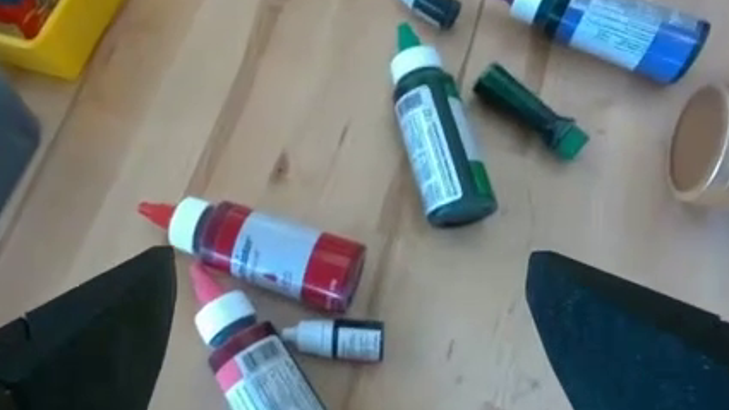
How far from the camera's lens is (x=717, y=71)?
0.32 metres

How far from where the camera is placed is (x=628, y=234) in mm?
292

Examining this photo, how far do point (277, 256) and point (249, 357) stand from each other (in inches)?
1.82

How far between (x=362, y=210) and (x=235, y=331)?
93mm

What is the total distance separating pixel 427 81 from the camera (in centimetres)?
28.7

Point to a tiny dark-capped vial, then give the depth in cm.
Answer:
(331, 338), 25.8 cm

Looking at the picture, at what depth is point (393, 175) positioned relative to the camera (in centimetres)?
30.5

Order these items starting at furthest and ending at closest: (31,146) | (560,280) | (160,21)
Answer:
1. (160,21)
2. (31,146)
3. (560,280)

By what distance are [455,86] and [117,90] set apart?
20.4 centimetres

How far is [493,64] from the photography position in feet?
1.01

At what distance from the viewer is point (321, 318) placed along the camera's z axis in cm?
27.7

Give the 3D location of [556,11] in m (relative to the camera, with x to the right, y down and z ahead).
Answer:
(0.103, -0.106, 0.308)

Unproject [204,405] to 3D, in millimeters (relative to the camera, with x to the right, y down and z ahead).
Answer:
(-77, 96, 265)

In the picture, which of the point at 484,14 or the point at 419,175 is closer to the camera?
the point at 419,175

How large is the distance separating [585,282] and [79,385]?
7.7 cm

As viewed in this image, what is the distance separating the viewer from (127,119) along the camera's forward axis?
321mm

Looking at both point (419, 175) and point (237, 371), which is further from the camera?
point (419, 175)

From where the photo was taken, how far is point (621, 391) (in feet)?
0.28
